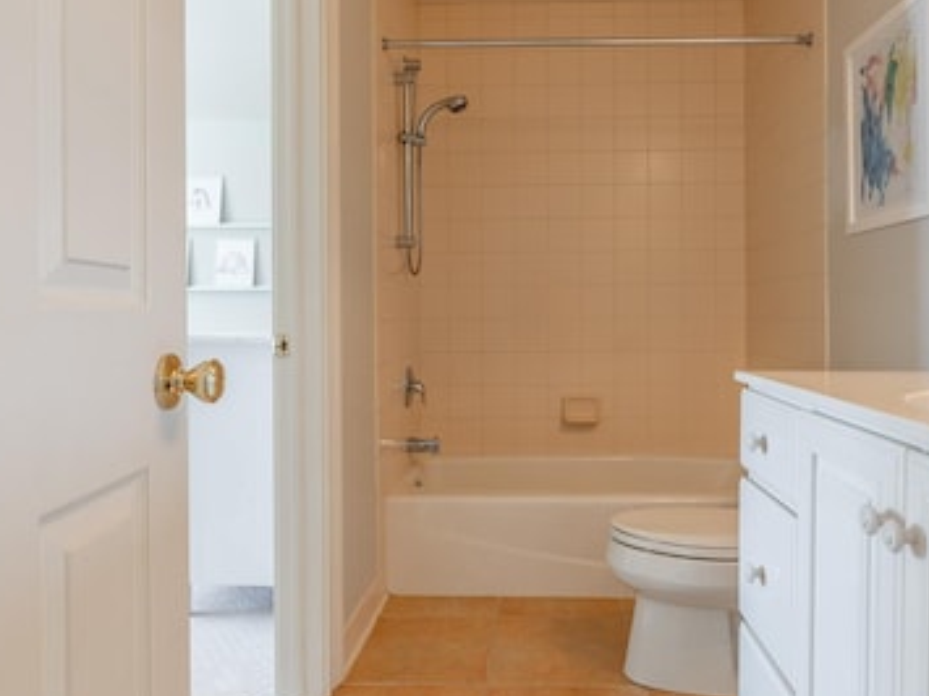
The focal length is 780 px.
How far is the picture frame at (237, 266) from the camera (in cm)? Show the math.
Opposite edges: (234, 238), (234, 290)
Actual size ≈ 23.6 cm
Size in the image = 290 − 238 = 52 px
Depth = focal length × actual size ÷ size in the image = 780 × 23.6 ÷ 52 = 354.0 cm
